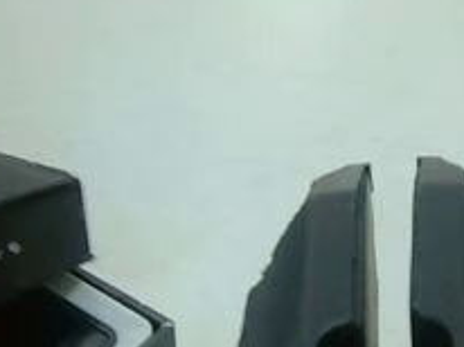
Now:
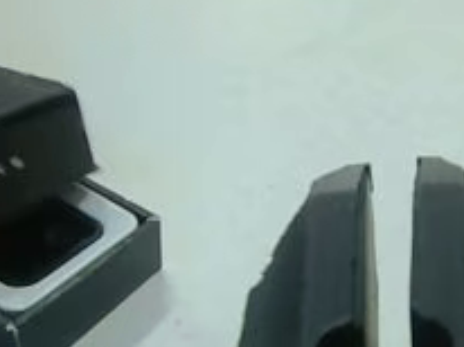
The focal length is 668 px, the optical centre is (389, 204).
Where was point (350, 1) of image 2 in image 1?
[364, 82]
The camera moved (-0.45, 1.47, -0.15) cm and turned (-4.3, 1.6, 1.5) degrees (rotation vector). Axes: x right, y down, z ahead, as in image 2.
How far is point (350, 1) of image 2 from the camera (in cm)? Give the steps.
Match in image 1: (364, 82)
Lens distortion: small
With the camera's turn undone = (364, 82) rotated by (4.3, -1.6, -1.5) degrees = (341, 30)
Shift in y = 30 - 1 = 29 px
Pixels from centre = 30 - 204 = -174 px
Depth = (focal length × move down - pixels from centre × move ahead) / shift = (668 × 1.47 - (-174) × (-0.15)) / 29 = (981.96 - 26.1) / 29 = 955.86 / 29 = 33.0 cm
